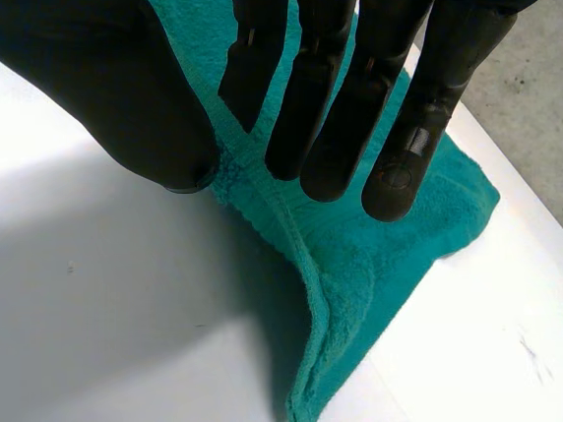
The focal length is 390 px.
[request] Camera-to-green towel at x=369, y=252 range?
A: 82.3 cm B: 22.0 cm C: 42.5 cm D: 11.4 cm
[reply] B
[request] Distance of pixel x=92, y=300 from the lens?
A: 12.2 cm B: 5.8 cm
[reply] A
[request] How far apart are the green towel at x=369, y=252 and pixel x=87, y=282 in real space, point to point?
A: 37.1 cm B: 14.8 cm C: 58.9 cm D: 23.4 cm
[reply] B
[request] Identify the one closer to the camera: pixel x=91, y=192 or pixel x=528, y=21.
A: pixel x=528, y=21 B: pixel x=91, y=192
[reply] B
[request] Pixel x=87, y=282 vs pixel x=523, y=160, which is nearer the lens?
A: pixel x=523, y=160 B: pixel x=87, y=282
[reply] B
